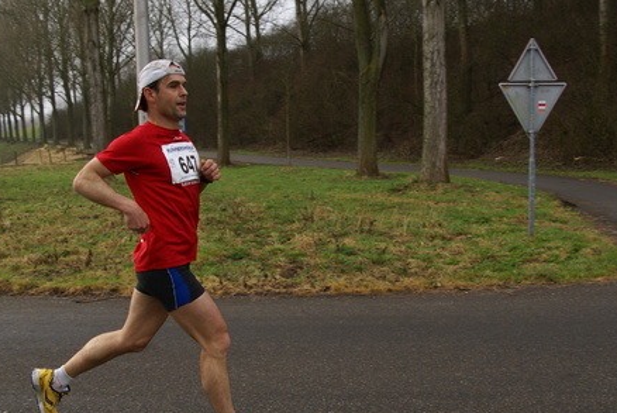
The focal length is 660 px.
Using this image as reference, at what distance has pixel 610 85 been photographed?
1009 inches

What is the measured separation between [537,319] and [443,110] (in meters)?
11.3

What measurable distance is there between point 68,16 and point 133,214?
40548 millimetres

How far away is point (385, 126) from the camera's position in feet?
126

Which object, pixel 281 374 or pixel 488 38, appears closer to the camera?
pixel 281 374

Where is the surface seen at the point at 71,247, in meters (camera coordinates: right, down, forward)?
(-3.55, 0.61, 9.81)

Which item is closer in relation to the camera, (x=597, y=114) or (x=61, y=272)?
(x=61, y=272)

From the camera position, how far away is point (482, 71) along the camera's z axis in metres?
35.1

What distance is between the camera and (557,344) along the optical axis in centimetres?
516

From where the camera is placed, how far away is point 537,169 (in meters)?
24.4

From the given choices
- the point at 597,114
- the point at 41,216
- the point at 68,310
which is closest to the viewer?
the point at 68,310

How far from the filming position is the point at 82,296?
717 centimetres

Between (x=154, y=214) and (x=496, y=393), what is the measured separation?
2.41m

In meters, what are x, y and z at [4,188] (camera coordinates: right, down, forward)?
(-9.09, -0.54, 19.68)

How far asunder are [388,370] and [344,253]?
4.63 meters

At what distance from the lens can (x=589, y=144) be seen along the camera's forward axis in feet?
82.3

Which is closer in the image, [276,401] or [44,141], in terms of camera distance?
[276,401]

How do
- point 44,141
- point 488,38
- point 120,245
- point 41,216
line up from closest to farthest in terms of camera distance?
point 120,245, point 41,216, point 488,38, point 44,141

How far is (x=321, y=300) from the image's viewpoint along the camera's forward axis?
269 inches

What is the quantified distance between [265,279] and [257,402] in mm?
3722

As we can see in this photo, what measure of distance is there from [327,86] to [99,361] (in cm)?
4023

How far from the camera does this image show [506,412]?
12.6ft

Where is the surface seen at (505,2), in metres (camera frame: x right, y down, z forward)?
(10.85, -11.27, 37.09)
